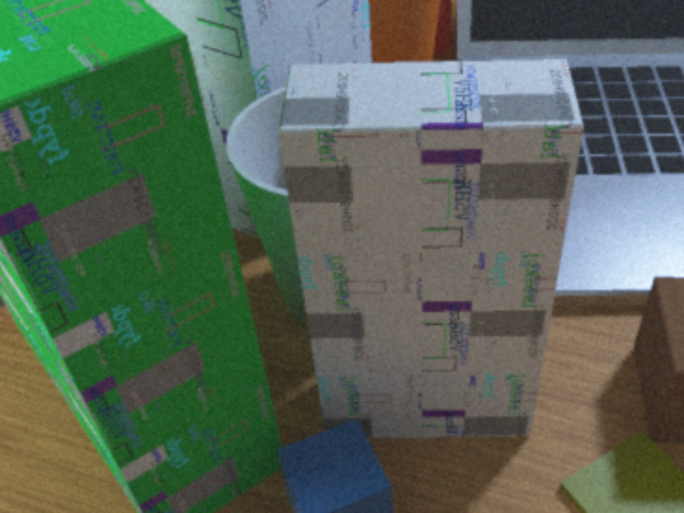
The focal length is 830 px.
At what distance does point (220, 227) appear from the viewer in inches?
10.20

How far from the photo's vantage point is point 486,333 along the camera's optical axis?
31.2cm

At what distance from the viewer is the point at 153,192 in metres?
0.237

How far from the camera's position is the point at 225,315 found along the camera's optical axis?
0.926 ft

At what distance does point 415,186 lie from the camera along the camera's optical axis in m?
0.264

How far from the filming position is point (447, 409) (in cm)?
34.7

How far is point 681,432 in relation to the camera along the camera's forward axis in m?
0.343

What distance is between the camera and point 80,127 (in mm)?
213

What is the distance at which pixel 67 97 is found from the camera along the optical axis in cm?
20.7

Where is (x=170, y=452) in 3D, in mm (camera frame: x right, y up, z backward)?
(-63, -73, -305)
